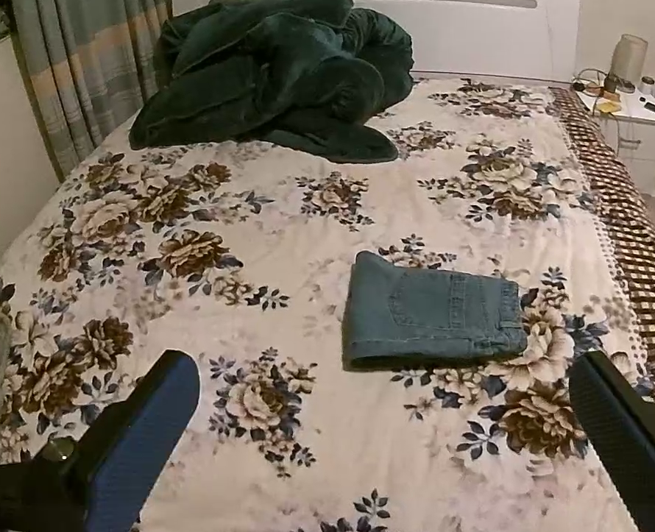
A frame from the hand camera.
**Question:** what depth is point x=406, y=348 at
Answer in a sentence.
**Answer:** Point x=406, y=348 has a depth from the camera of 30.2 inches.

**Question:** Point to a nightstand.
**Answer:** x=634, y=122

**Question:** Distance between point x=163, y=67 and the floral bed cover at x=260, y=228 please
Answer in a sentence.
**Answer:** The Euclidean distance from point x=163, y=67 to the floral bed cover at x=260, y=228 measures 49.8 inches.

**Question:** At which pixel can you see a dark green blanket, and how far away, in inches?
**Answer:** x=274, y=74, 48.3 inches

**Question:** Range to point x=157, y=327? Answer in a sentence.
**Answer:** Seen from the camera, point x=157, y=327 lies at a depth of 34.3 inches.

